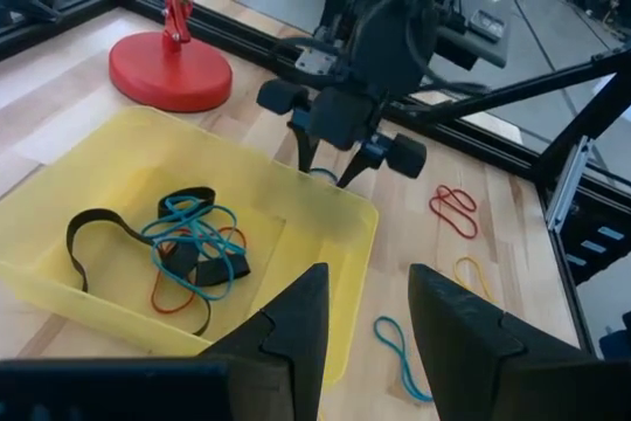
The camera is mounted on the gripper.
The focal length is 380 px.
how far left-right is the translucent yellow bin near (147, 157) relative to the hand Left 0.203 meters
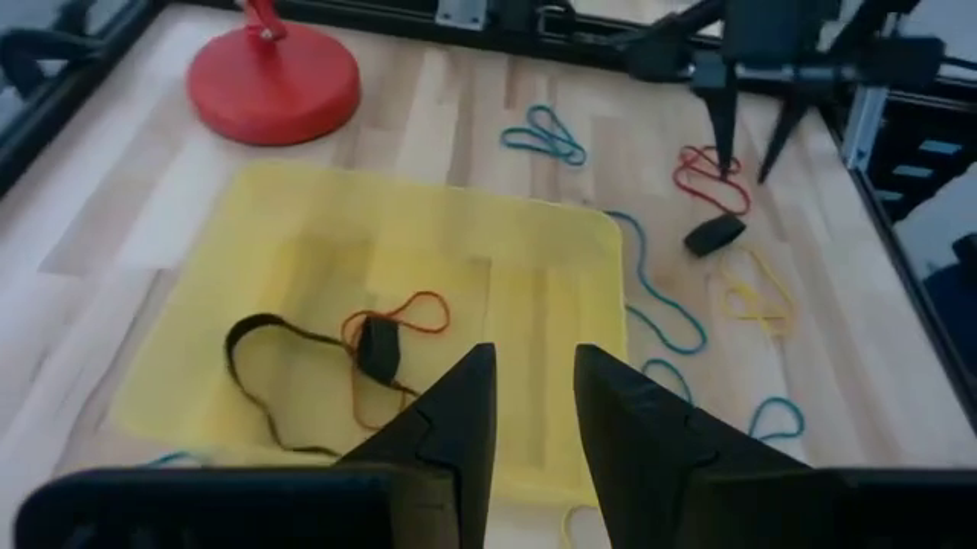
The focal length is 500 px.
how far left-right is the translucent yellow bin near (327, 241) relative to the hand Left 0.136 meters
